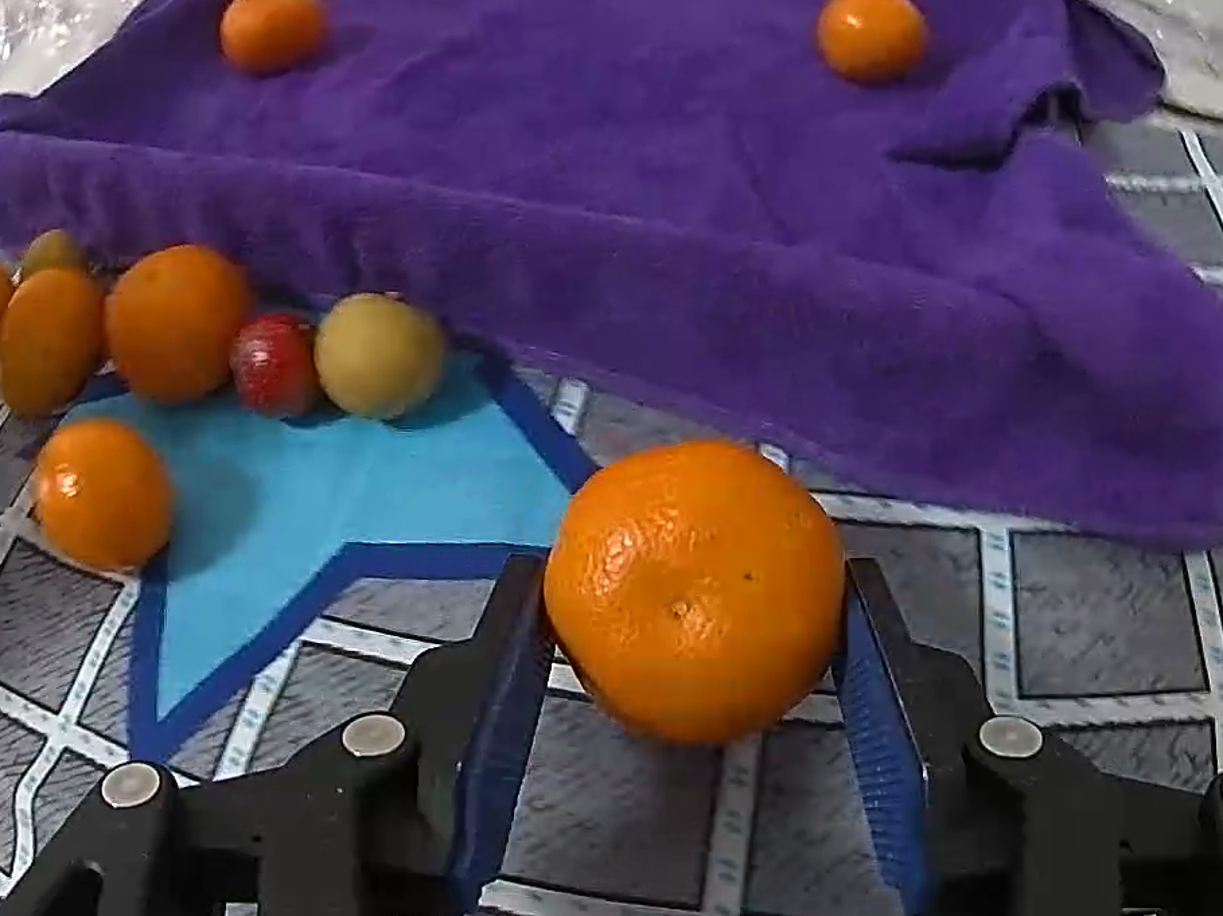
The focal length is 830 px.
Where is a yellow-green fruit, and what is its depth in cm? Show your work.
Position in the image: (381, 355)
Opposite edges: (380, 295), (380, 420)
Apparent span = 420 - 295 = 125 px
True span ≈ 2.6 cm
Distance from the camera = focal length * true span / apparent span = 830 * 2.6 / 125 = 17.3 cm
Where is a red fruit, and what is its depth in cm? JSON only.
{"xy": [273, 365], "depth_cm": 16.0}
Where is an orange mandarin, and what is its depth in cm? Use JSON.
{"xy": [693, 591], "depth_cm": 9.6}
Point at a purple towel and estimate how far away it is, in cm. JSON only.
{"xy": [610, 154], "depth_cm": 22.3}
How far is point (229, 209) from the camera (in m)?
0.177
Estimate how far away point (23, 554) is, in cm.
14.1
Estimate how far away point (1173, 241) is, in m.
0.198
